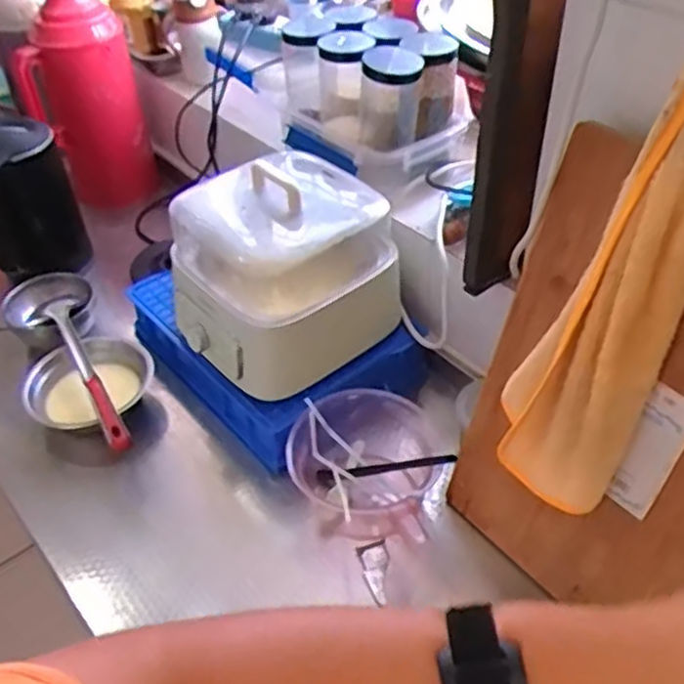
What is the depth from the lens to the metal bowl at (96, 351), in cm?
95.1
